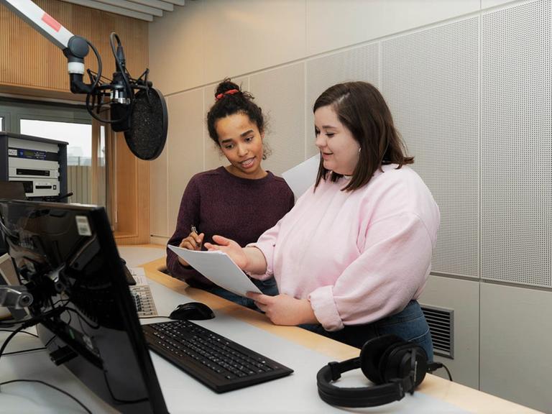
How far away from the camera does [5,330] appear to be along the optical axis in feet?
4.42

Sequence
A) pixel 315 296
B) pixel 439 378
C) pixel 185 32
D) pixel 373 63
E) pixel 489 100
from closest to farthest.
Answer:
1. pixel 439 378
2. pixel 315 296
3. pixel 489 100
4. pixel 373 63
5. pixel 185 32

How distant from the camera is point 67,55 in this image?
1372 millimetres

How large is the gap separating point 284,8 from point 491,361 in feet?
8.18

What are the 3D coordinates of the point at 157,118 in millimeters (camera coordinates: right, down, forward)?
(-340, -255, 1384)

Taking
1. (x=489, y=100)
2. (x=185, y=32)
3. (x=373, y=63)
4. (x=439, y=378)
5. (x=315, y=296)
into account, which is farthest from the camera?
(x=185, y=32)

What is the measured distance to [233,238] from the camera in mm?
2064

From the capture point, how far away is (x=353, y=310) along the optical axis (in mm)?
1227

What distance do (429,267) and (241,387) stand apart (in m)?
0.61

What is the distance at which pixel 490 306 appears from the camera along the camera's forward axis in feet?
7.52

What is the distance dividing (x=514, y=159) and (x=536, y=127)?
0.54 feet

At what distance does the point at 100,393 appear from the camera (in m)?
0.86

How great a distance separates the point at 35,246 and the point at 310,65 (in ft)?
8.10

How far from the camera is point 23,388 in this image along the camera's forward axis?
1.00 m

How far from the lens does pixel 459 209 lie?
238 centimetres

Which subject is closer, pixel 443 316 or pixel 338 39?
pixel 443 316

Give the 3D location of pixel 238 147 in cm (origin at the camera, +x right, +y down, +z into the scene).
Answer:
(-16, -25, 204)

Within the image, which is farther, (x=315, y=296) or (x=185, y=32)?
(x=185, y=32)

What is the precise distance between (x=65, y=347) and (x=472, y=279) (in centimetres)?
196

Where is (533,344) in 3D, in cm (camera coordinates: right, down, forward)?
(115, 61, 215)

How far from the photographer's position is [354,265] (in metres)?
1.21

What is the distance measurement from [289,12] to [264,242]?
2119 millimetres

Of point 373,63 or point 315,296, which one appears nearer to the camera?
point 315,296
